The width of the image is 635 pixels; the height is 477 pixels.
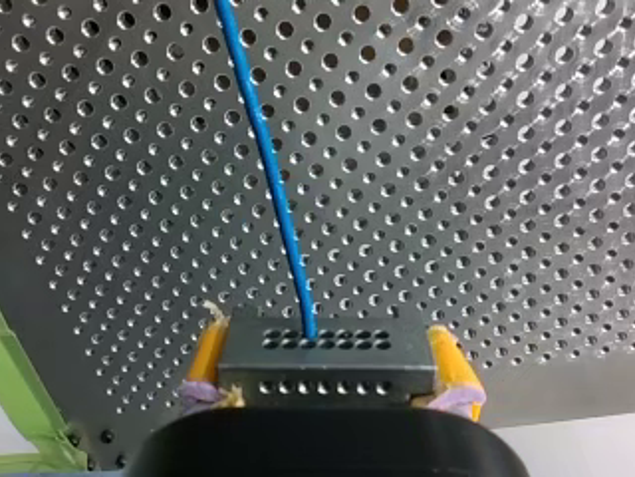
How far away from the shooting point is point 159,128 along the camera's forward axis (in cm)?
34.5

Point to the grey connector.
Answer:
(324,376)

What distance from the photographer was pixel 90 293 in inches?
16.00

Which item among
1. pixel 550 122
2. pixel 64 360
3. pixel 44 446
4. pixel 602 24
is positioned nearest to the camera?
pixel 602 24

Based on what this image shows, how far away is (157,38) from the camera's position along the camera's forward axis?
319 millimetres

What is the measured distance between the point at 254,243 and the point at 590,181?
0.675 ft

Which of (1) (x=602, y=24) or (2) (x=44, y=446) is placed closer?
(1) (x=602, y=24)

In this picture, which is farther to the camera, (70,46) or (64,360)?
(64,360)

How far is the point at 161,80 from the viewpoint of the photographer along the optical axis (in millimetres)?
331

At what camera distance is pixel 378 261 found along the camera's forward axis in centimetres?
38.6

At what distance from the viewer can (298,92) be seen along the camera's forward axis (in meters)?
0.331

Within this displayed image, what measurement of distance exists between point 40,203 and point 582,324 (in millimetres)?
363

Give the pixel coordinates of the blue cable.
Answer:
(268, 158)

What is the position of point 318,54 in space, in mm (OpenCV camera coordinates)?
(1, -98, 321)

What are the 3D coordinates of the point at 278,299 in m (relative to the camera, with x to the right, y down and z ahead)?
(-0.026, 0.041, 0.404)

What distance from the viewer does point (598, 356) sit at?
421 mm

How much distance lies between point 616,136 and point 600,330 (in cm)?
14.2

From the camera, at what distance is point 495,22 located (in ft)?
1.017

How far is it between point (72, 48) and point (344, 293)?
216mm
